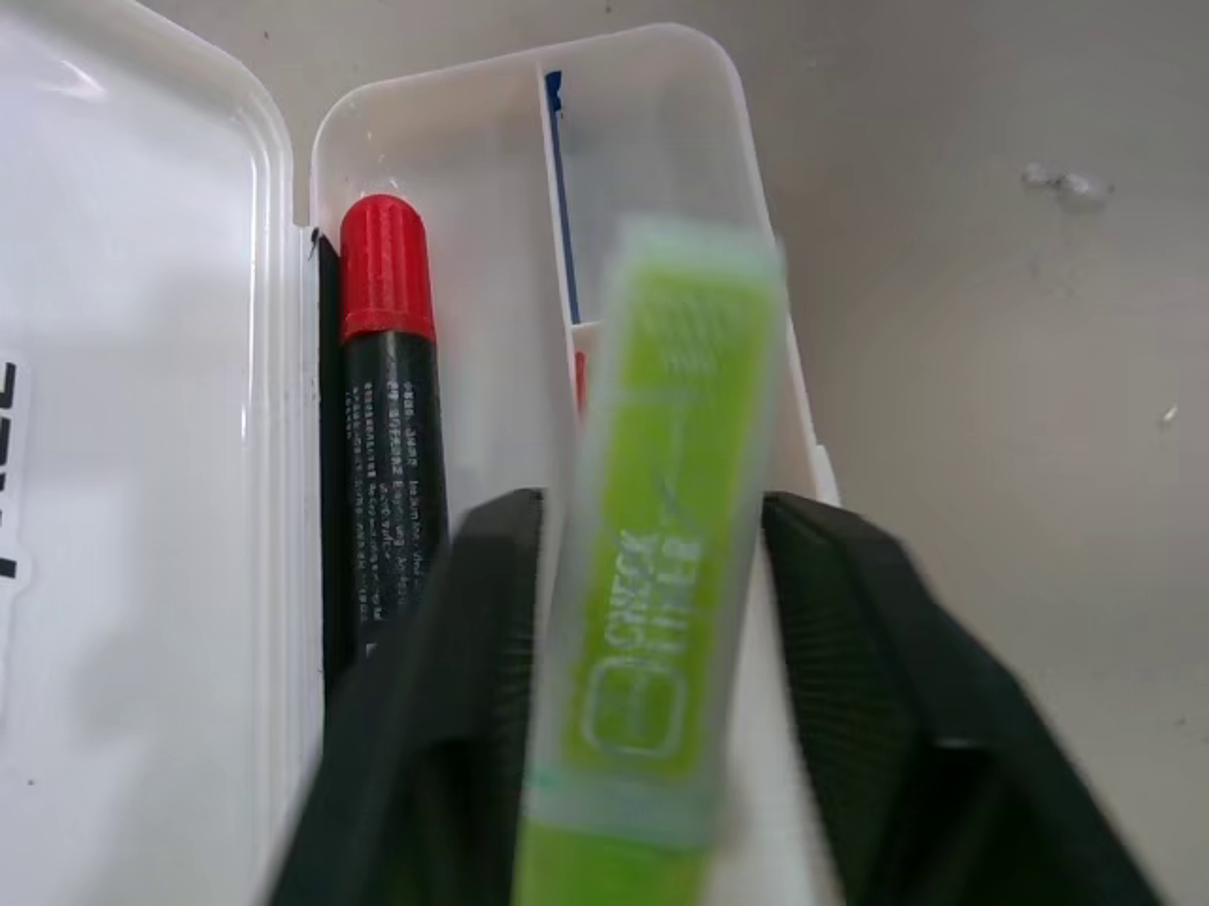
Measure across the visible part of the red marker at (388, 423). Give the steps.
True size ≈ 1.6 cm
Edges: (346, 425), (439, 422)
Size in pixels = √((439 - 346)² + (425 - 422)²) = 93 px
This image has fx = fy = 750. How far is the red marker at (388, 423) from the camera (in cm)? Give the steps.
Depth = focal length · true size / size in pixels = 750 · 1.6 / 93 = 12.9 cm
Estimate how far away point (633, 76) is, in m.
0.161
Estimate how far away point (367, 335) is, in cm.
13.6
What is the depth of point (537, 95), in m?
0.164
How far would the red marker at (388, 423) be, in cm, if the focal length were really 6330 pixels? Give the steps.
Depth = focal length · true size / size in pixels = 6330 · 1.6 / 93 = 108.9 cm
